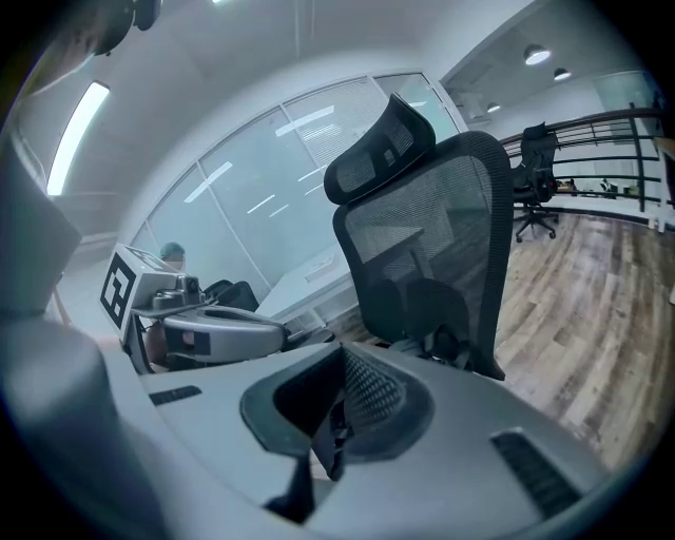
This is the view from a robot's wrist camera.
Based on this photo, what's the distance between pixel <420, 311> and pixel <285, 313> (cm)? Just the number.
=> 56.5
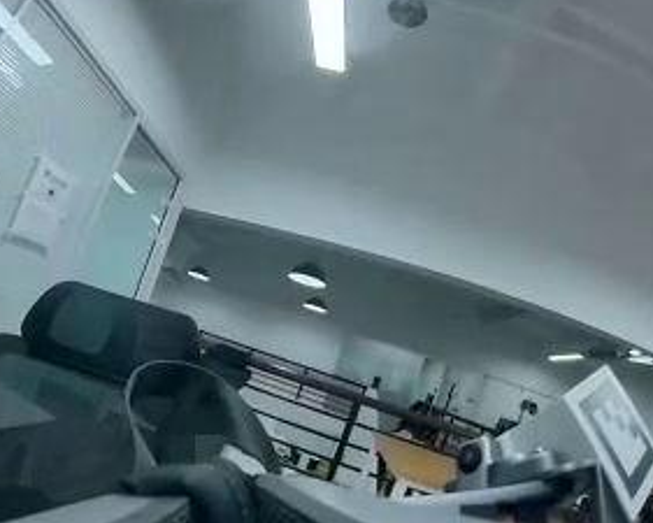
Based on this photo, what's the distance between pixel <235, 187> and pixel <73, 435> (cm)? Just the number.
=> 276.9
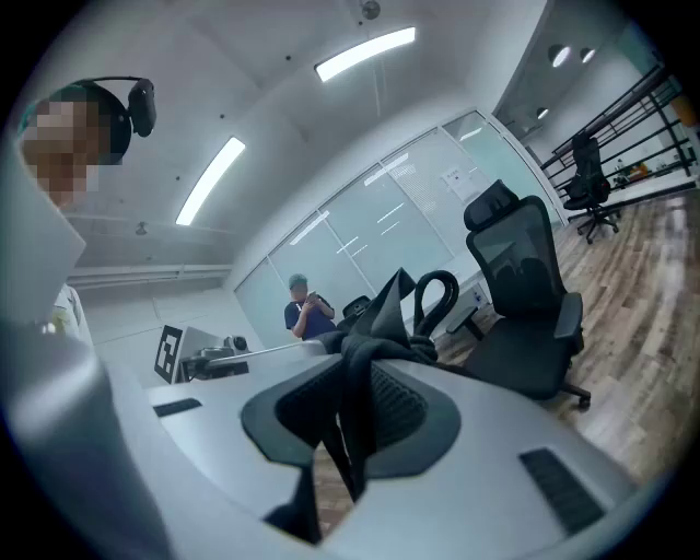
Based on this photo, what's the distance between pixel <228, 314> and pixel <327, 316> (cm)? Just the number.
=> 213.1
